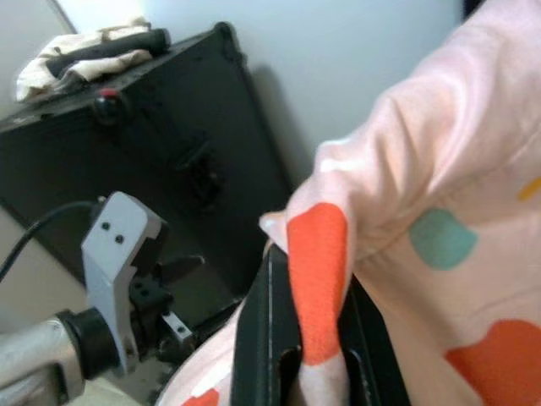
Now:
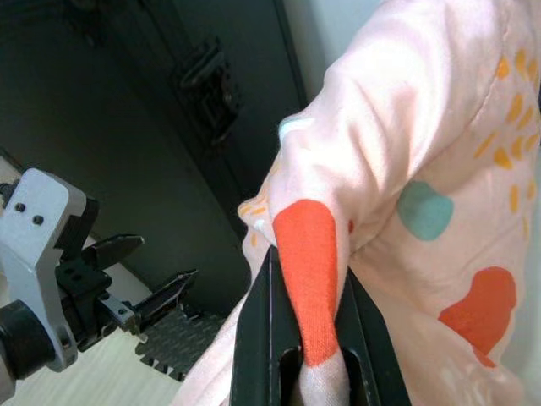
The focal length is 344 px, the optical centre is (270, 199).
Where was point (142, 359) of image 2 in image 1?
out of view
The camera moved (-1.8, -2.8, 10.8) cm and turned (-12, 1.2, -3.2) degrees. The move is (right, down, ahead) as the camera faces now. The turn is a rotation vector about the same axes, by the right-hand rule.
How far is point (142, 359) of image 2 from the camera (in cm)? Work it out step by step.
Same point in image 1: out of view, so can't triangulate
Depth ≈ 86.8 cm
